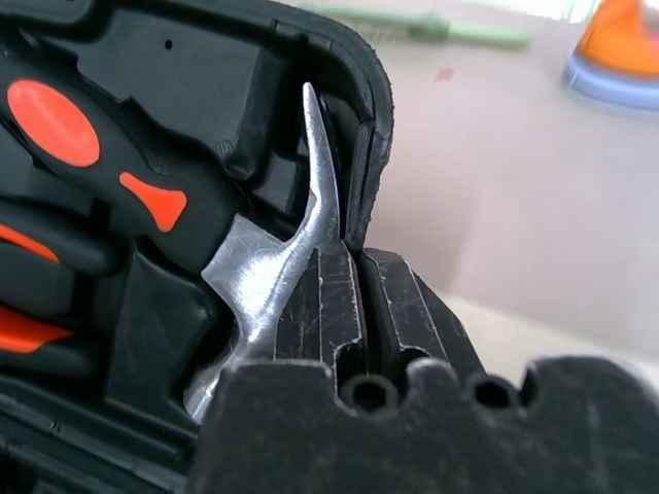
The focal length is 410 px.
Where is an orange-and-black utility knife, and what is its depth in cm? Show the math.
Pixel: (33, 345)
Edges: (43, 372), (51, 325)
Span in pixels = √((51 - 43)² + (372 - 325)²) = 48 px
Physical span ≈ 1.7 cm
Distance = focal length × physical span / span in pixels = 410 × 1.7 / 48 = 14.5 cm
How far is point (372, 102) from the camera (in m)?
0.111
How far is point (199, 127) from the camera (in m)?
0.127
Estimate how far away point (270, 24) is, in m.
0.116
